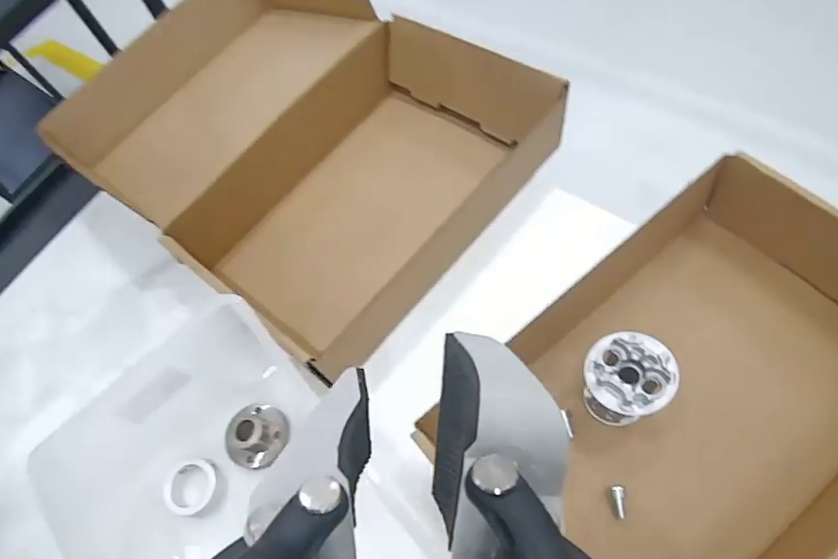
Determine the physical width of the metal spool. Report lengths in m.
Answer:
0.059
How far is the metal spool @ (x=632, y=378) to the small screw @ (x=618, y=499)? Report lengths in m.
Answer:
0.084
